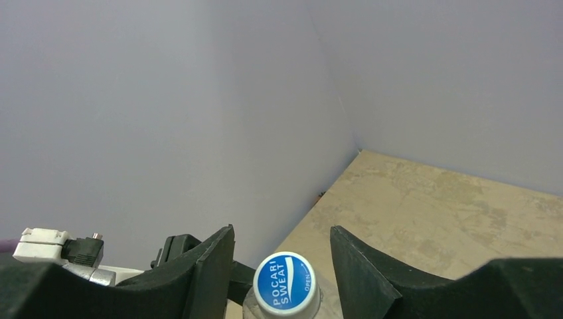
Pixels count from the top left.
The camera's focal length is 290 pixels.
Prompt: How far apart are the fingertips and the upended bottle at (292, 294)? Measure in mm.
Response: 28

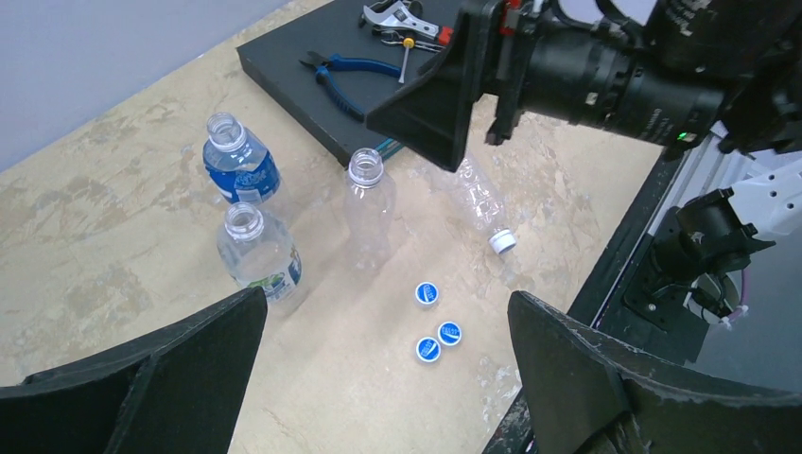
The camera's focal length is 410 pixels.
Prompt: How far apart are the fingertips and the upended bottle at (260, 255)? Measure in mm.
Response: 246

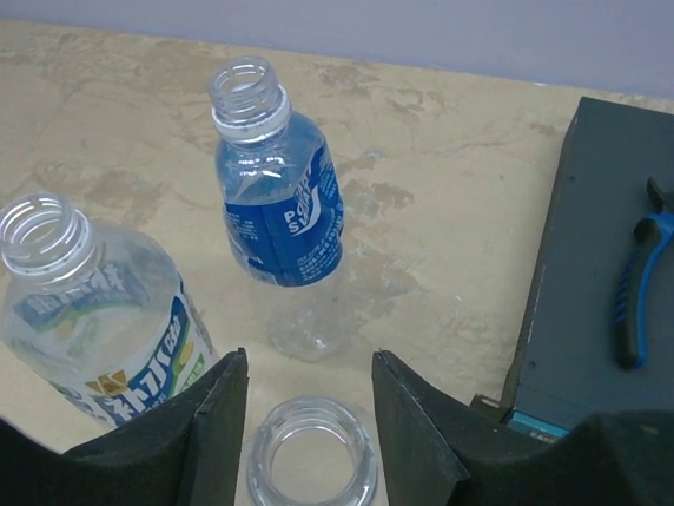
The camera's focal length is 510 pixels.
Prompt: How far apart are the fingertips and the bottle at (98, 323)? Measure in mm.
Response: 90

